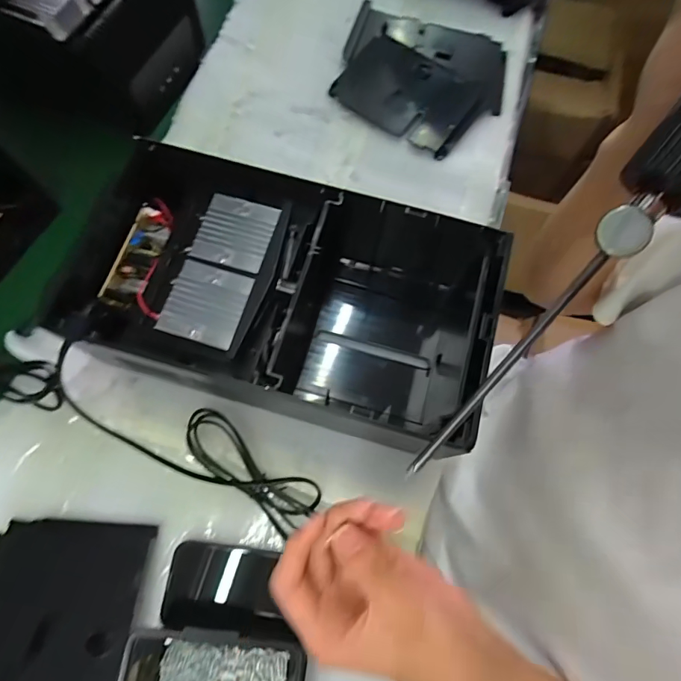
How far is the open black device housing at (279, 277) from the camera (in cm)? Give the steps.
Edges: (81, 239), (491, 354)
Actual size ≈ 41.3 cm
Apparent size = √((491 − 81)² + (354 − 239)²) = 426 px
Focal length ≈ 440 px
Distance from the camera = focal length × actual size / apparent size = 440 × 41.3 / 426 = 42.7 cm
